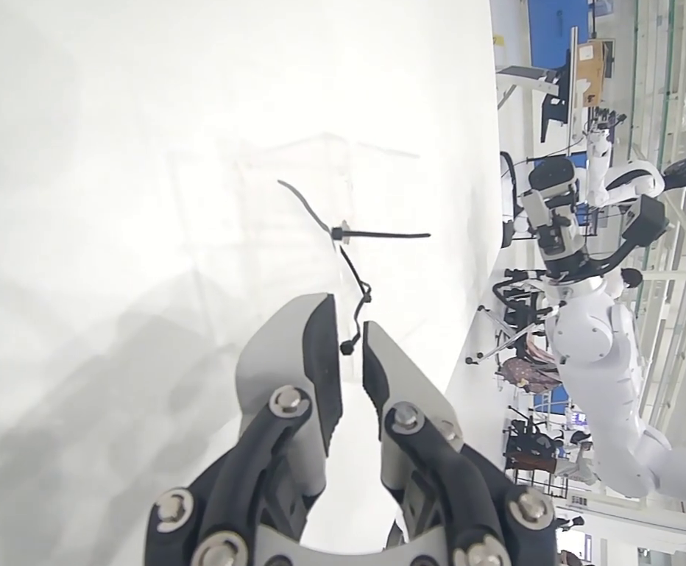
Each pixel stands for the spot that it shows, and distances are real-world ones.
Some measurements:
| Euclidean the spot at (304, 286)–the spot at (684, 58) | 6.33 m |
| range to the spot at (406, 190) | 0.30 m |
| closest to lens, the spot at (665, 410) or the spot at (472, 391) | the spot at (472, 391) |
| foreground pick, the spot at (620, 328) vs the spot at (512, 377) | the spot at (620, 328) |
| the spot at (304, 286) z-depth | 0.18 m |
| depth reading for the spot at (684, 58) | 4.06 m |
